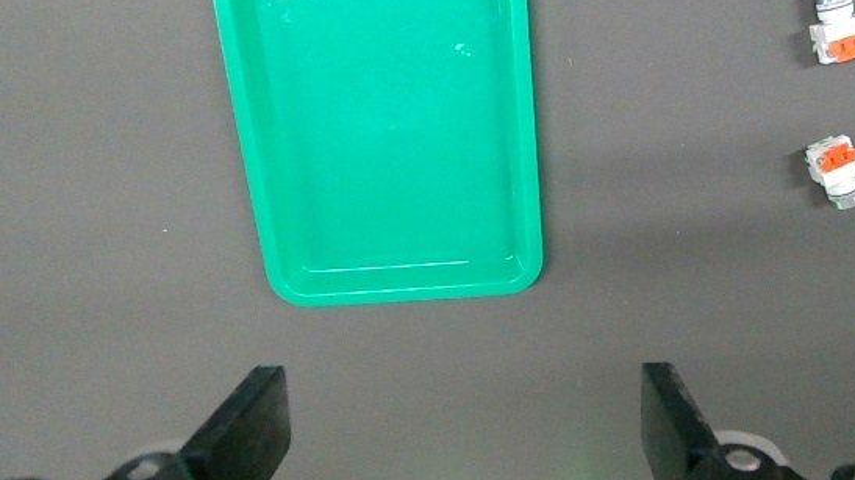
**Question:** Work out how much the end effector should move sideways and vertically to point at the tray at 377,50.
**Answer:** left 4.1 in, up 5.5 in

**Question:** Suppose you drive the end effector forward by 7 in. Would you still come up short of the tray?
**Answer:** yes

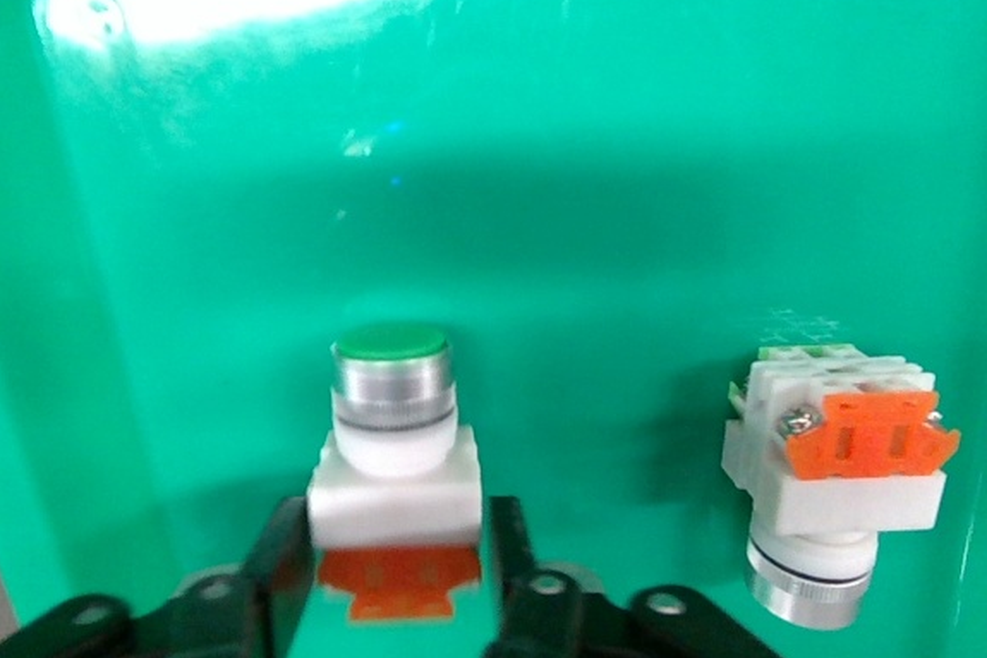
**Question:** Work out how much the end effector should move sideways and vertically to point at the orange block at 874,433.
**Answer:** right 4.1 in, up 1.5 in

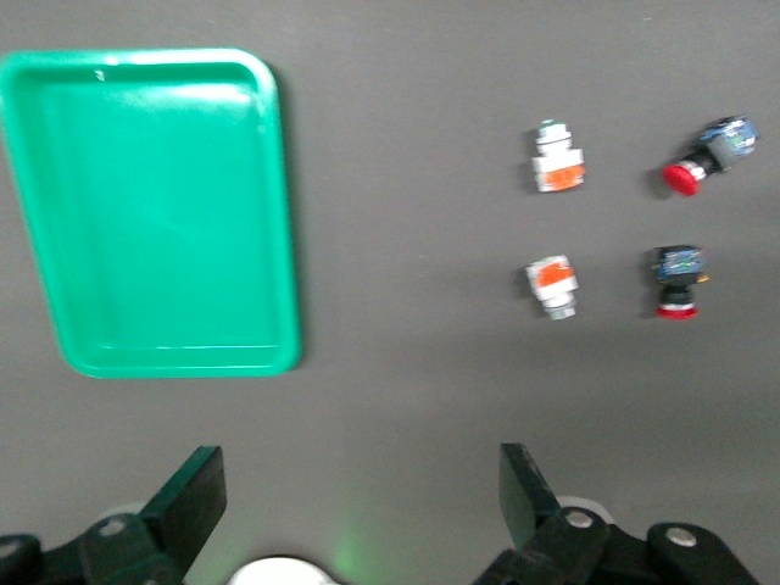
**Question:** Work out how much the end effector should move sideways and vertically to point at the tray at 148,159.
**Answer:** left 9.6 in, up 6.9 in

